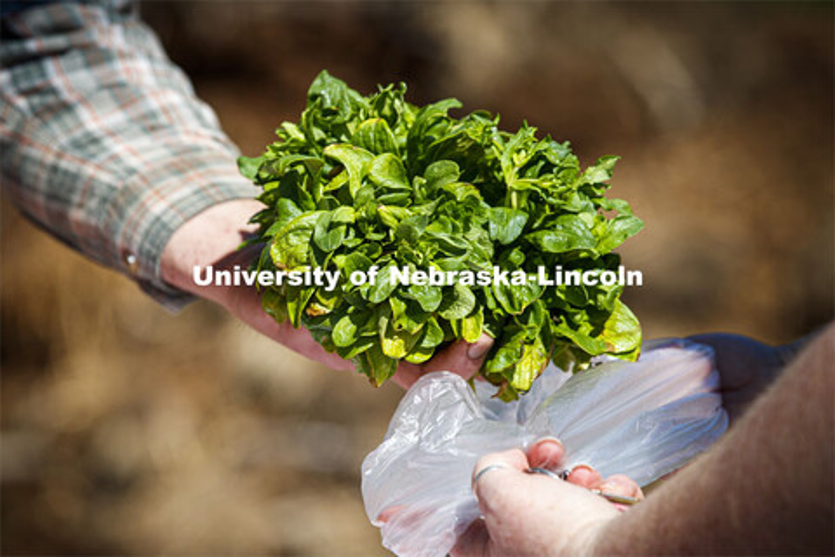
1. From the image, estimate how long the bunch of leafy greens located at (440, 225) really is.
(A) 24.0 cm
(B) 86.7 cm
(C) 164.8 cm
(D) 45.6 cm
A
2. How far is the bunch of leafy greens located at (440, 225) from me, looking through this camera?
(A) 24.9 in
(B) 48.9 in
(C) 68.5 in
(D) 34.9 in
A
